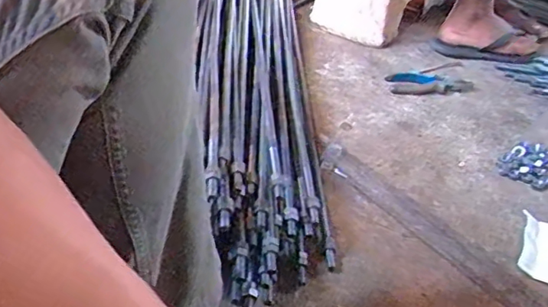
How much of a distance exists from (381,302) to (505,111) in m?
0.57

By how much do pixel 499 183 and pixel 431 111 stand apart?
0.21 m

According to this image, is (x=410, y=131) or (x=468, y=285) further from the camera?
(x=410, y=131)

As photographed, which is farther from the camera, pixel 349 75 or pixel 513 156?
pixel 349 75

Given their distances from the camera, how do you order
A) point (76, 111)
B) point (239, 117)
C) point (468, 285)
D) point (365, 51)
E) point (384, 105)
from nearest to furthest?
1. point (76, 111)
2. point (468, 285)
3. point (239, 117)
4. point (384, 105)
5. point (365, 51)

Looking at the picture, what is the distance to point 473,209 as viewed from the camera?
0.82 m

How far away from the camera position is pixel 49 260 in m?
0.25

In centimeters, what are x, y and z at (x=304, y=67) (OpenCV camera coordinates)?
(6.4, -17.8, 110.2)

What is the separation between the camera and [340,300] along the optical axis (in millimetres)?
667

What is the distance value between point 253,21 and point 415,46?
15.34 inches

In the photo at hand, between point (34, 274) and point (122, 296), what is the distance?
0.04m

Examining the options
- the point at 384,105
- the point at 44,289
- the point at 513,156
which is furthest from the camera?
the point at 384,105

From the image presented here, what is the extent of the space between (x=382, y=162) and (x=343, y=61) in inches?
13.72

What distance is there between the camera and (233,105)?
2.665 ft

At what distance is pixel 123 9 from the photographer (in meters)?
0.31

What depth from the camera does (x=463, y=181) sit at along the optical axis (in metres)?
0.86

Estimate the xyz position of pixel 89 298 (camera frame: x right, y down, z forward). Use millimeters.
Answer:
(-89, 70, 255)

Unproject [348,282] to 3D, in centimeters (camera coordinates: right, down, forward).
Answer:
(9.6, 16.7, 68.6)

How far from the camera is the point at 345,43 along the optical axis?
1.18 meters

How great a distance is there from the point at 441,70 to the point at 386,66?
0.12 meters

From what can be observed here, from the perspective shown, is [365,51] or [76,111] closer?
[76,111]

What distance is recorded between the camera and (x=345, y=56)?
3.782ft

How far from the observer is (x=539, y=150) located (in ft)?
3.07
